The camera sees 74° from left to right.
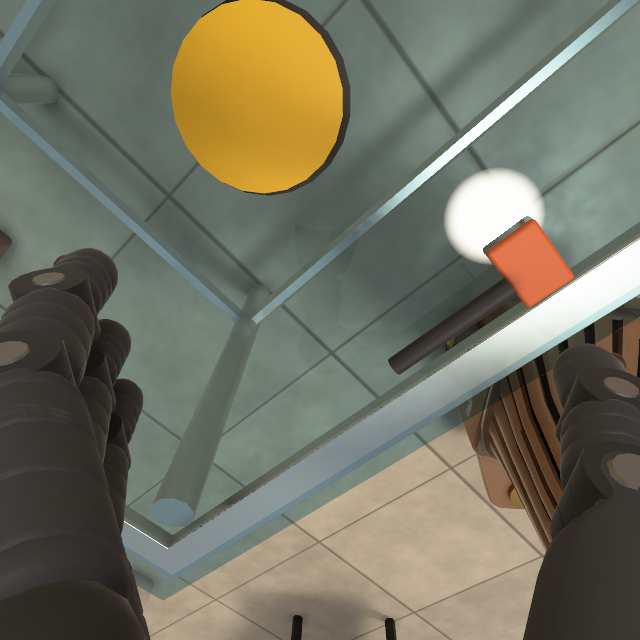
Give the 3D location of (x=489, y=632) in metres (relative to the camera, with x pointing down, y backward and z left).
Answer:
(1.368, -1.870, -0.742)

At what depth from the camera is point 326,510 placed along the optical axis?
60.88 inches

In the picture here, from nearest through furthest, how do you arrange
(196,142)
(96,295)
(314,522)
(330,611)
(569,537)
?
1. (569,537)
2. (96,295)
3. (196,142)
4. (314,522)
5. (330,611)

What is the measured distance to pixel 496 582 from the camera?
1.704m

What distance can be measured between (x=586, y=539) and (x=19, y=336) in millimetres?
104

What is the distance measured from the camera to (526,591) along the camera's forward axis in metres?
1.724

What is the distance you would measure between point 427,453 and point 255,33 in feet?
4.489

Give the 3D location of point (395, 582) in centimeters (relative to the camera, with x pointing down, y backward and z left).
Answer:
(106.3, -172.9, -30.6)

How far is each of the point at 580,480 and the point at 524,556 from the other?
1.912m

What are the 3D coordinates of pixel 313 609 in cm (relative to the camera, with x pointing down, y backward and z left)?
(124.6, -183.8, 2.8)

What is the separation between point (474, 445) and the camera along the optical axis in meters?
1.067

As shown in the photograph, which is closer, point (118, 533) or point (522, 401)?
point (118, 533)

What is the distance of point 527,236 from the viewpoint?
0.307 meters

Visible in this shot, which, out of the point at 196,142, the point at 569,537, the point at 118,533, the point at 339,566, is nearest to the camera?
the point at 118,533

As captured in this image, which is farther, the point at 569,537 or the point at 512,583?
the point at 512,583

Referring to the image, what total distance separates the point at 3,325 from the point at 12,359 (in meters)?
0.018

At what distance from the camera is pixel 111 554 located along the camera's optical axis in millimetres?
47

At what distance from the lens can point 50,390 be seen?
0.213 feet

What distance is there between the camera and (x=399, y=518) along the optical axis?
155.2 cm

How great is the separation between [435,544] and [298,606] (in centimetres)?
68.8

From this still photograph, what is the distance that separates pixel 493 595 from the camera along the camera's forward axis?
174.5 centimetres

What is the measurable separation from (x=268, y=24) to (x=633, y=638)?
0.274m

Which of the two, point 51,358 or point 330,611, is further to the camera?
point 330,611
